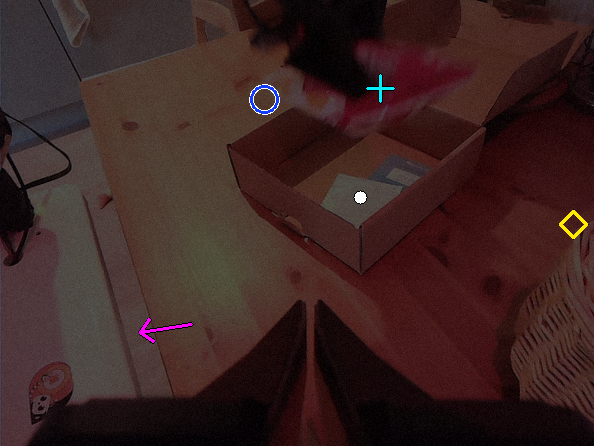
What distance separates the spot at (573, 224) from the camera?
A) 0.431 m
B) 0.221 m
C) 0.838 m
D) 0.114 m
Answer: A
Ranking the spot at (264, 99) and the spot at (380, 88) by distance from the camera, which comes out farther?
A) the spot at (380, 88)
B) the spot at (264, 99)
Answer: B
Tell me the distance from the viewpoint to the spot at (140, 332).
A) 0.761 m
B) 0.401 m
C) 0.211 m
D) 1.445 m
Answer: B
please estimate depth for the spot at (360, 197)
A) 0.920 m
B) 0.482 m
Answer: B
